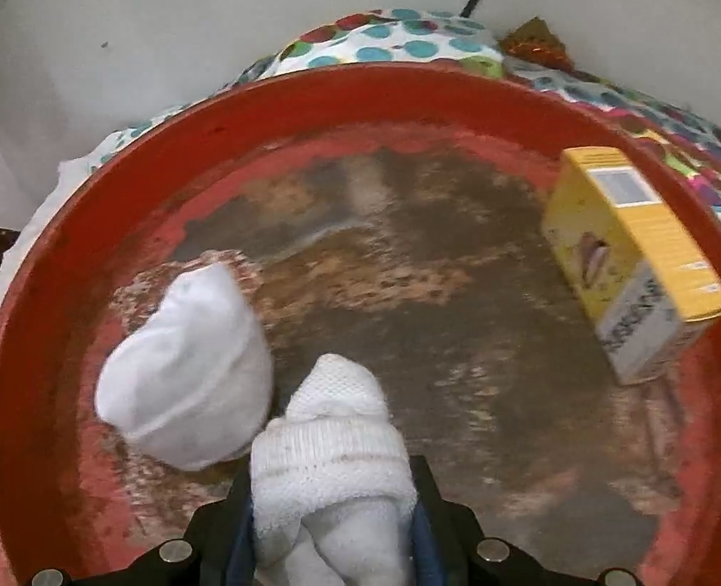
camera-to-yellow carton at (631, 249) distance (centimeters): 13
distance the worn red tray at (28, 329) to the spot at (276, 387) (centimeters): 11
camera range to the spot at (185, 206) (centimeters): 21
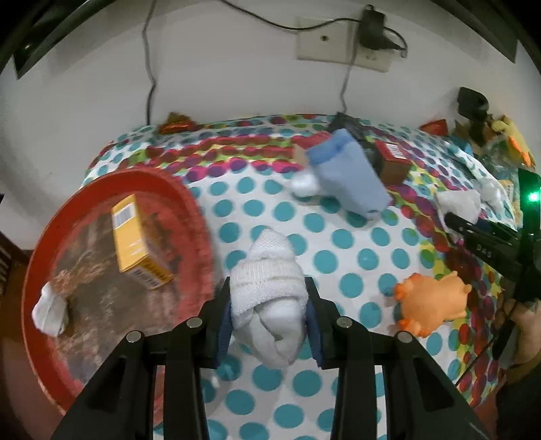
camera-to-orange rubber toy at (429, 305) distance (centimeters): 12
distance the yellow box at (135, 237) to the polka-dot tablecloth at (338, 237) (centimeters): 20
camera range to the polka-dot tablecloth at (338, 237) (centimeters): 21
